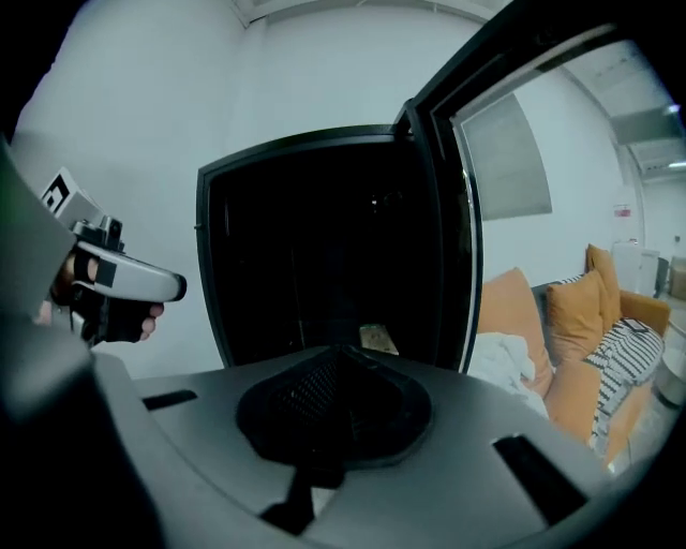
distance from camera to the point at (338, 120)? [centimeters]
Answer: That's 48.0 cm.
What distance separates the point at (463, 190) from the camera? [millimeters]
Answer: I'd say 120 mm.
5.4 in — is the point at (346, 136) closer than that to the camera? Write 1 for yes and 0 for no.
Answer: 0
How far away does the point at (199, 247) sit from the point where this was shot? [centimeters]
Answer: The depth is 21.4 cm.
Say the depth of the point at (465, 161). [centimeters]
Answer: Estimated at 11.2 cm.
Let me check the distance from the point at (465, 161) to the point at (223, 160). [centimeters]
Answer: It's about 32.7 cm.
